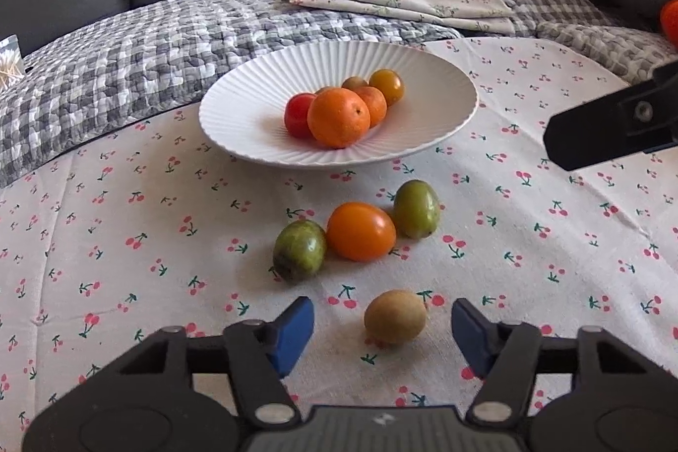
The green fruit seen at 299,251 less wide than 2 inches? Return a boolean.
true

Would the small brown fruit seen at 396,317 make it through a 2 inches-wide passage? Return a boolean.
true

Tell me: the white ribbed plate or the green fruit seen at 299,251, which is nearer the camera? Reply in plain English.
Of the white ribbed plate and the green fruit seen at 299,251, the one in front from the camera's view is the green fruit.

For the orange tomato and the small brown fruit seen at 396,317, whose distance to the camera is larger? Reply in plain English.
Between the small brown fruit seen at 396,317 and the orange tomato, the one that lies farther from the camera is the orange tomato.

